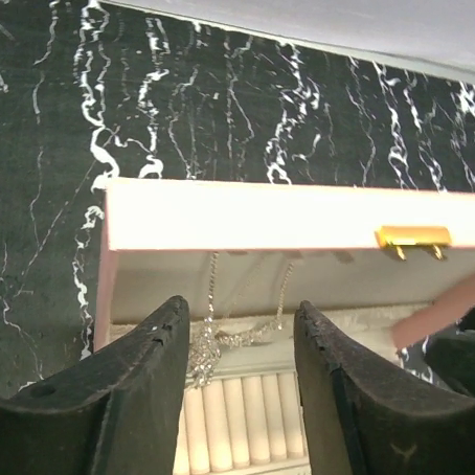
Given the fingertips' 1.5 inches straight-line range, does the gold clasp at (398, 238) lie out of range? yes
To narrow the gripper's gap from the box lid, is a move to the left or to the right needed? right
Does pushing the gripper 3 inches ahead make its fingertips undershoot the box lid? no
